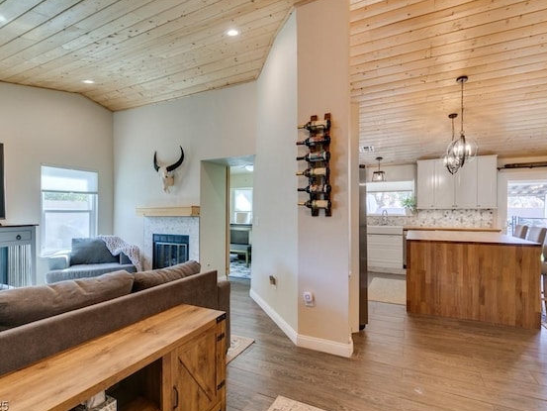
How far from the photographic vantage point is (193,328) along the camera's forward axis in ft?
4.82

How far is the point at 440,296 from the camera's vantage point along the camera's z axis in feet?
11.3

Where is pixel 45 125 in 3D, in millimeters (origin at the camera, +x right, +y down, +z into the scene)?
(-3533, -1243, 4273)

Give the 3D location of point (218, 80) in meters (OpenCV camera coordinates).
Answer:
(-0.82, -1.84, 4.11)

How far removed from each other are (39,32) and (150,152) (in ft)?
7.49

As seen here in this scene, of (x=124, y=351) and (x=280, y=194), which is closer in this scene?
(x=124, y=351)

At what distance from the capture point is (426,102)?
3988 millimetres

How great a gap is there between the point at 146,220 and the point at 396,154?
5.14 meters

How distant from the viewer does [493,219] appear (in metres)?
5.87

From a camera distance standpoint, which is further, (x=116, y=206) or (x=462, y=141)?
(x=116, y=206)

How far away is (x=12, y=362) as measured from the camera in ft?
3.43

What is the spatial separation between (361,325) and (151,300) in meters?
2.26

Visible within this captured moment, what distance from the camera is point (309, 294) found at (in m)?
2.57

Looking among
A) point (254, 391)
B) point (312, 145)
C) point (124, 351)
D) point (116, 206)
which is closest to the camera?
point (124, 351)

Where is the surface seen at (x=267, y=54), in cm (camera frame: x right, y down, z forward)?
(-8, -187, 348)

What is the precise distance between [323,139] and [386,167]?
15.8 feet

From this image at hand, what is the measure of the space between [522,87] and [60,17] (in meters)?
5.28

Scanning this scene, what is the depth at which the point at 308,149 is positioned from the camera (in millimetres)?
2630

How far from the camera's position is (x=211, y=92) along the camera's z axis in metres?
4.42

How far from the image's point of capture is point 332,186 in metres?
2.50

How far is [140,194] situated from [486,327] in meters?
5.34

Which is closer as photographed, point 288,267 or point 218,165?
point 288,267

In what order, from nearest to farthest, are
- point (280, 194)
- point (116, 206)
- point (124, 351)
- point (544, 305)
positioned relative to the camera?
point (124, 351) → point (280, 194) → point (544, 305) → point (116, 206)
